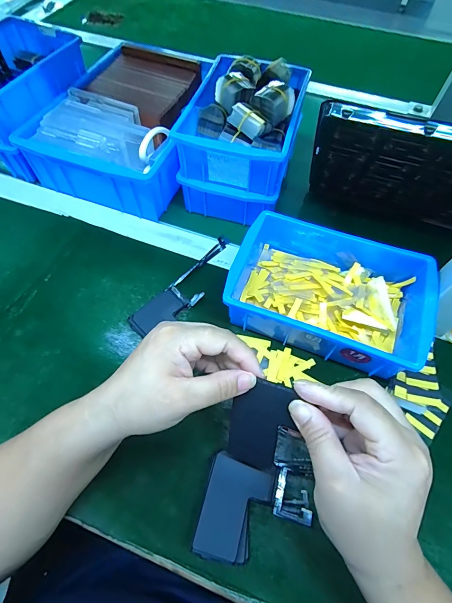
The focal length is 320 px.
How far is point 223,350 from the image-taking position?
0.226 metres

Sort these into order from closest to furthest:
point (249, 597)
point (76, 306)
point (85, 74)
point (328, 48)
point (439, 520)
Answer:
point (249, 597) < point (439, 520) < point (76, 306) < point (85, 74) < point (328, 48)

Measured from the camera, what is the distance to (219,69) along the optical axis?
0.444 m

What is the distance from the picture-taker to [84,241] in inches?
17.13

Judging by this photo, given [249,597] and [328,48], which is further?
[328,48]

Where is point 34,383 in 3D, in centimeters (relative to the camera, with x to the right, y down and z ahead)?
(-20.0, 8.5, 34.0)

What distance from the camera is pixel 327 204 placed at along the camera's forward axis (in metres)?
0.491

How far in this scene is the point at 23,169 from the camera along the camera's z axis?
48.1cm

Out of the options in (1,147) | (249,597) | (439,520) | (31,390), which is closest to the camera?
(249,597)

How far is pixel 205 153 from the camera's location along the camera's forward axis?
375mm

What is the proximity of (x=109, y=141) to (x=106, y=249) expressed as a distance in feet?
0.477

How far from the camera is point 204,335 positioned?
218 millimetres

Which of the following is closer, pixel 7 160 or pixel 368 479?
pixel 368 479

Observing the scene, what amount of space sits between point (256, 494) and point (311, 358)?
0.485 ft

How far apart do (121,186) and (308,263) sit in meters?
0.255

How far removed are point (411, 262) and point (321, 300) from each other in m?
0.106

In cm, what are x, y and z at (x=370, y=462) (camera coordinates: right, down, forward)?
(8.3, 9.2, 18.6)

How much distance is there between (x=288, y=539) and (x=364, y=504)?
0.146 metres

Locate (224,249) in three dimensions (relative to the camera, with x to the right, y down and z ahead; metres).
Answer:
(-0.002, -0.070, 0.437)

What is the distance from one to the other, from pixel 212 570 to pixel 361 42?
3.397 feet

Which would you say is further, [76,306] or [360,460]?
[76,306]

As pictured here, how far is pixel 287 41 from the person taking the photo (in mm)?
783

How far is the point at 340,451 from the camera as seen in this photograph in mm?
194
